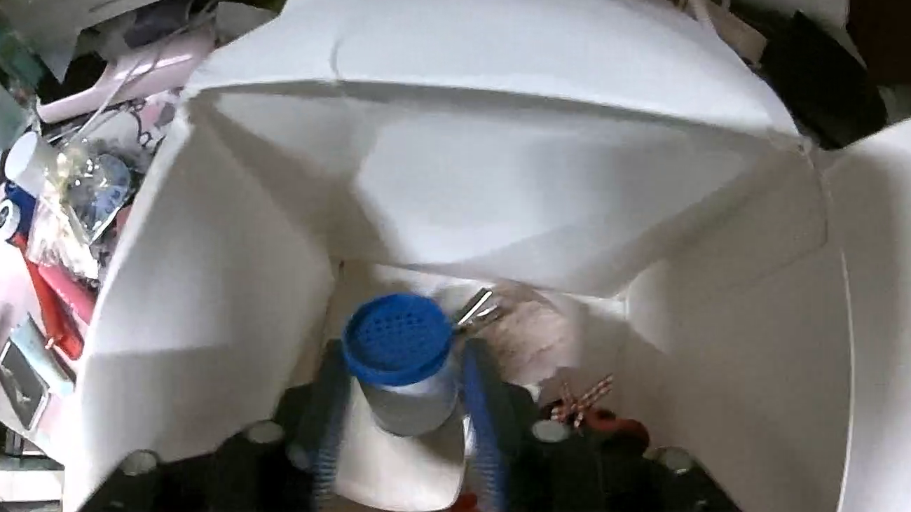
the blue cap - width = 0.029 m
